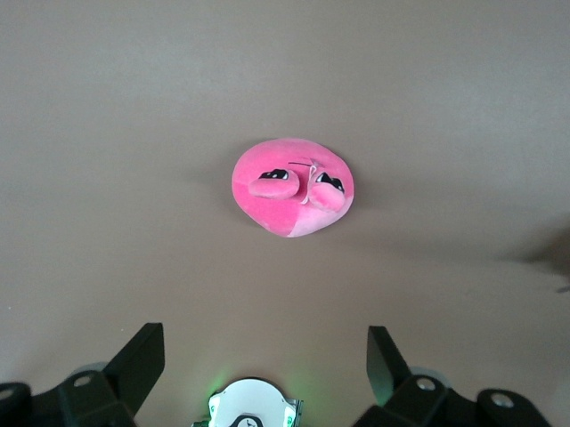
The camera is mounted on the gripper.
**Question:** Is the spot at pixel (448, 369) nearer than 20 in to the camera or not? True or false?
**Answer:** false

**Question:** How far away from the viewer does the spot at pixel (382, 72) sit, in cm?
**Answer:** The camera is 54 cm from the spot at pixel (382, 72).

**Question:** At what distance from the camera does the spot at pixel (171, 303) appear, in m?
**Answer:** About 0.67 m from the camera.

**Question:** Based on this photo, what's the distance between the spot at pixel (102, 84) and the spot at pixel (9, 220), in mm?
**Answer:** The distance is about 322 mm.

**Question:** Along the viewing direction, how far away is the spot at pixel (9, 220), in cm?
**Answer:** 64 cm.

